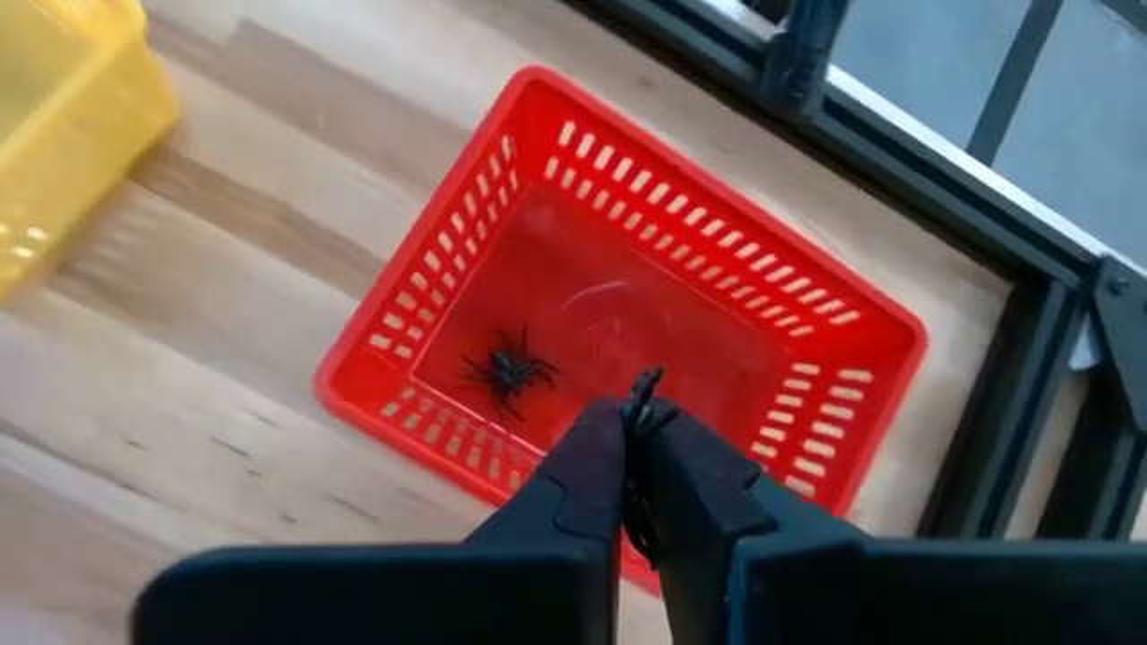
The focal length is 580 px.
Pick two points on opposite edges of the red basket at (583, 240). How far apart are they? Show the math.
Actual size ≈ 15.1 cm
Opposite edges: (416, 224), (844, 509)
Apparent size = √((844 - 416)² + (509 - 224)²) = 514 px
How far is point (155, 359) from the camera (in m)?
0.194
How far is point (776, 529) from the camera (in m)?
0.061
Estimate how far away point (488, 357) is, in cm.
21.2
